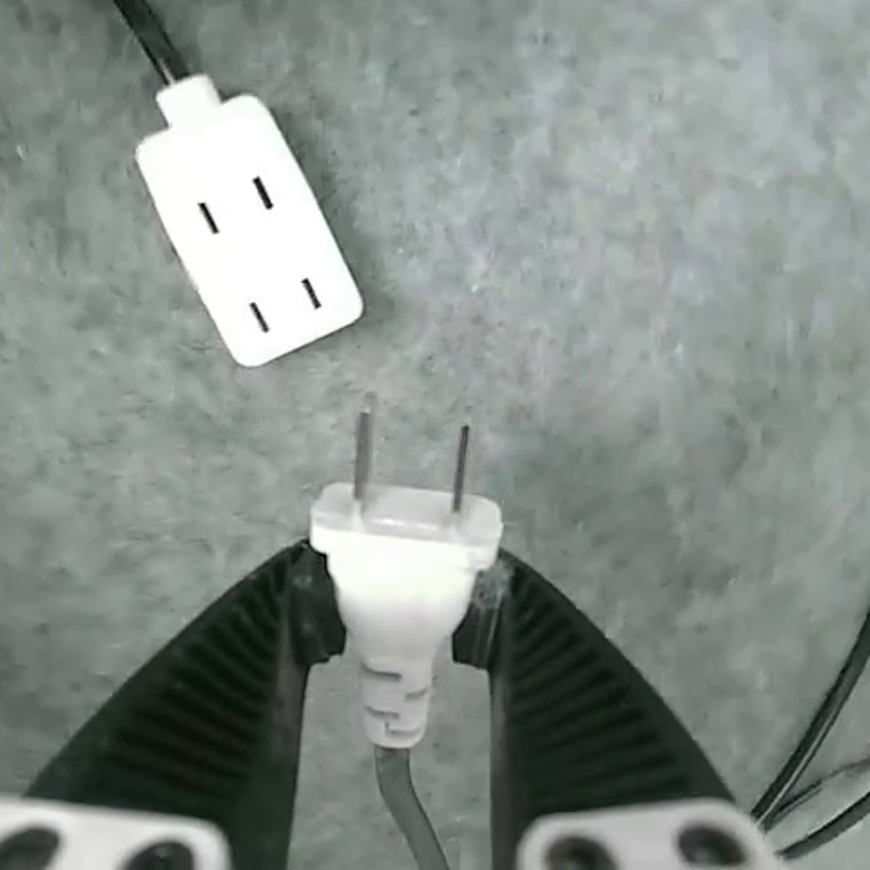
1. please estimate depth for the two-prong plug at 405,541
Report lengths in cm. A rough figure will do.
approx. 11 cm
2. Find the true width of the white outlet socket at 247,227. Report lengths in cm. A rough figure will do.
approx. 3 cm
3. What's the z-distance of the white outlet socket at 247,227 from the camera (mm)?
approx. 167 mm
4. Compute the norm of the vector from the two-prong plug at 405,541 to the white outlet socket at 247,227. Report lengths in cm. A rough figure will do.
approx. 9 cm
